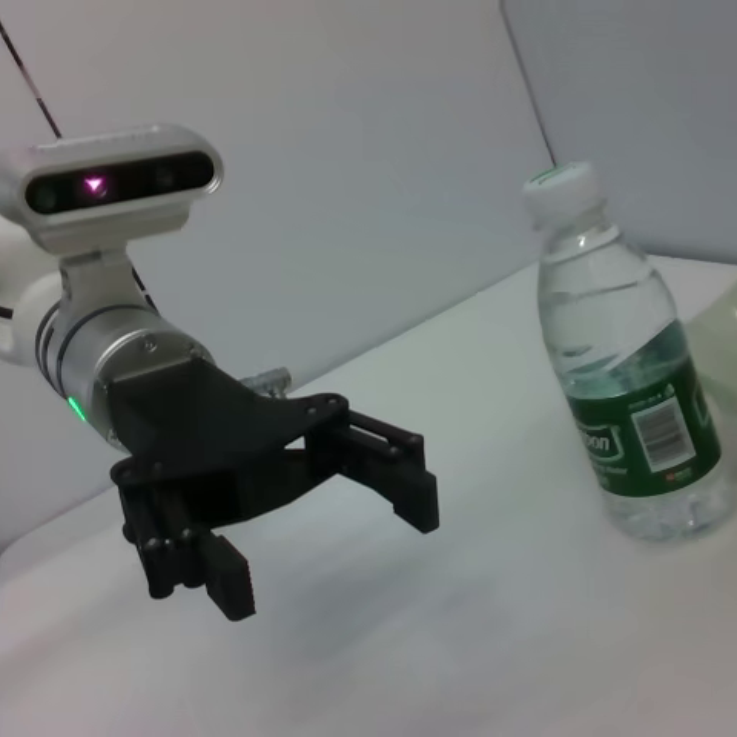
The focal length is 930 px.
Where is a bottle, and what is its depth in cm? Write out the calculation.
Pixel: (633, 392)
Endpoints: (555, 171), (685, 537)
Span in the image = √((685 − 555)² + (537 − 171)²) = 388 px
Actual span ≈ 17.9 cm
Depth = focal length × actual span ÷ span in the image = 930 × 17.9 ÷ 388 = 42.9 cm
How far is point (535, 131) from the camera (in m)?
0.90
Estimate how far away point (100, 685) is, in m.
0.53
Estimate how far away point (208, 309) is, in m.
0.83
